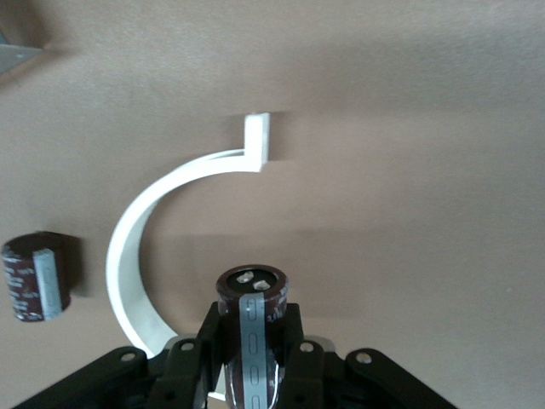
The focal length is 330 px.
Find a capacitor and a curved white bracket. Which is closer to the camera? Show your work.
Capacitor: at (32, 257), depth ~ 18.1 cm
Curved white bracket: at (145, 327), depth ~ 20.7 cm
Comparison: 18.1 < 20.7
Closer: capacitor
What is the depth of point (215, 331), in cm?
13.3
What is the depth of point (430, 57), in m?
0.15
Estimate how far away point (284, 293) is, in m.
0.14
